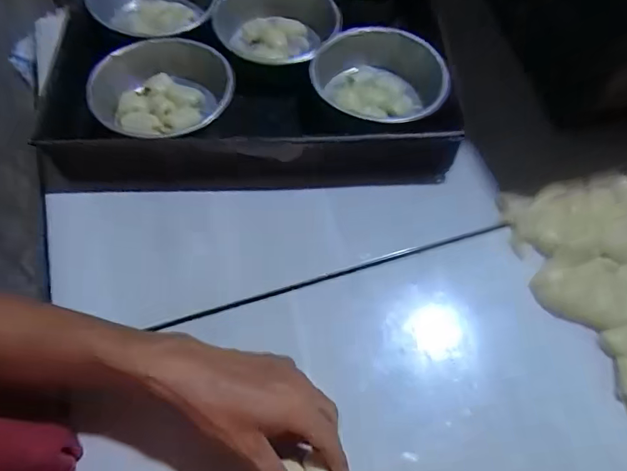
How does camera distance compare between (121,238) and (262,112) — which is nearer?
(262,112)

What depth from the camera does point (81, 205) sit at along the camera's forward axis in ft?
1.981

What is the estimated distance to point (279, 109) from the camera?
515 millimetres

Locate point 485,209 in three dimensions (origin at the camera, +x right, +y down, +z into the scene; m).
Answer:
(0.238, -0.036, 0.580)

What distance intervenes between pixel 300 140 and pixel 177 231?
0.272 meters

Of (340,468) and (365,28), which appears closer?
(340,468)

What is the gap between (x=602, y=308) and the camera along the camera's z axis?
1.330 ft

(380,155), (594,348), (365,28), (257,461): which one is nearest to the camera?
(257,461)

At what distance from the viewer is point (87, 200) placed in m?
0.602

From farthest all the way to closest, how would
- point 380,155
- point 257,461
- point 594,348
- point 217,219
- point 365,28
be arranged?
1. point 217,219
2. point 365,28
3. point 380,155
4. point 594,348
5. point 257,461

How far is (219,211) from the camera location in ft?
2.028

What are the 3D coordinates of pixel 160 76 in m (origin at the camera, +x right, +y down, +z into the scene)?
(-0.184, -0.192, 0.559)

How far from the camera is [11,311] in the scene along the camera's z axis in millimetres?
327

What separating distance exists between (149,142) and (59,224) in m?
0.235

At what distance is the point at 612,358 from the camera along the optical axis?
38.5 centimetres

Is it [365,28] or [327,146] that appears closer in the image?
[327,146]

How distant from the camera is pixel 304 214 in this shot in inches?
24.00

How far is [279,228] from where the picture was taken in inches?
24.78

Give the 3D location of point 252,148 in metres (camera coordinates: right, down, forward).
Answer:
(-0.064, -0.092, 0.475)

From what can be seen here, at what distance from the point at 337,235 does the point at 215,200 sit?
176 mm

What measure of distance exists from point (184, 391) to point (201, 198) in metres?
0.350

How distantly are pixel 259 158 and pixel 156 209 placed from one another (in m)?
0.206

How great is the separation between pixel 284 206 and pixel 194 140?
16.8cm
